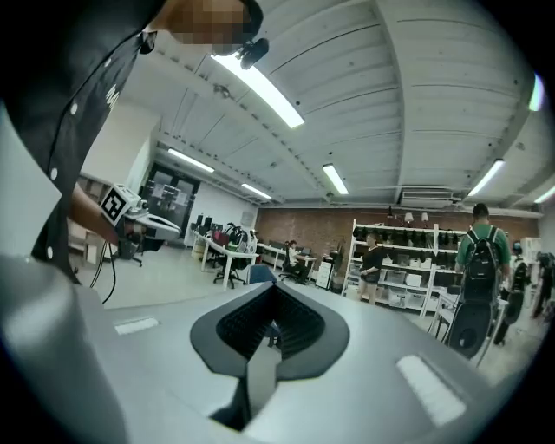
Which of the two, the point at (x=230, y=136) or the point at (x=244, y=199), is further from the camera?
point at (x=244, y=199)

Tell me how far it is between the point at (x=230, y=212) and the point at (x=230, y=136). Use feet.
11.7

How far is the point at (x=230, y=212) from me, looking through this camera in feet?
17.6

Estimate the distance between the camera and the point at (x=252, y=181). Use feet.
13.5

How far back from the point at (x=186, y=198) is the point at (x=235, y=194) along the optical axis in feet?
4.0

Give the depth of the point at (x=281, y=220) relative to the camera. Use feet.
17.3

